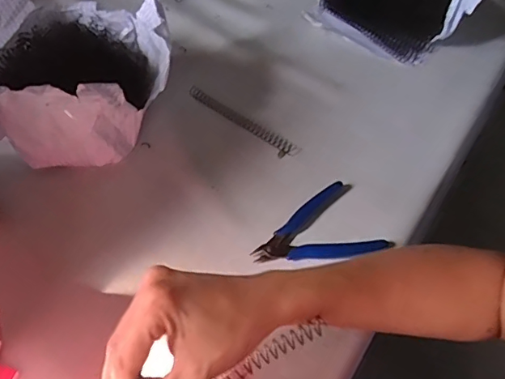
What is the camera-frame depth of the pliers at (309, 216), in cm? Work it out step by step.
Edges: (257, 247), (392, 246)
Actual size across the view ≈ 13.1 cm
Size in pixels = √((392 - 257)² + (247 - 246)²) = 135 px
Focal length ≈ 490 px
Depth = focal length · actual size / size in pixels = 490 · 13.1 / 135 = 47.5 cm
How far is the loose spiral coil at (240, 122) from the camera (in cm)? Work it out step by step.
Edges: (190, 89), (293, 155)
Actual size across the view ≈ 14.6 cm
Size in pixels = √((293 - 190)² + (155 - 89)²) = 122 px
Depth = focal length · actual size / size in pixels = 490 · 14.6 / 122 = 58.6 cm
